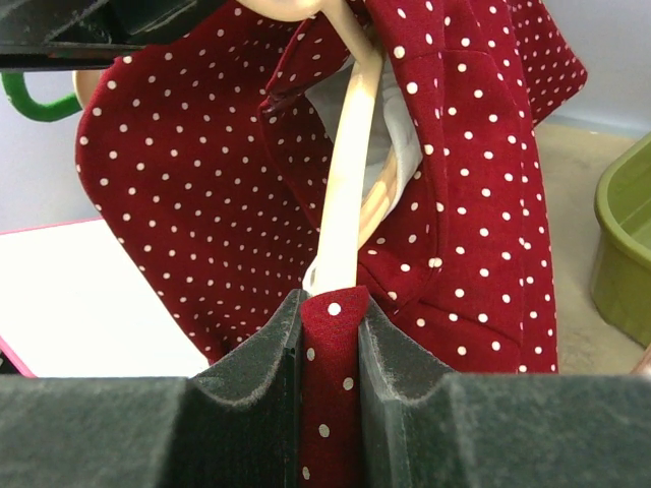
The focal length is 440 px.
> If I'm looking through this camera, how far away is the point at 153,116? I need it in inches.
The depth is 7.7 inches.
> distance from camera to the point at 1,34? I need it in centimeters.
That's 9.3 centimeters.
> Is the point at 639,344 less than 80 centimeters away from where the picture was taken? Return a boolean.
true
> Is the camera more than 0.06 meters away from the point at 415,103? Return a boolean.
true
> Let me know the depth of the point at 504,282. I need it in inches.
It's 6.3 inches away.
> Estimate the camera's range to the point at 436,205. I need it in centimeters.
The depth is 14.5 centimeters.
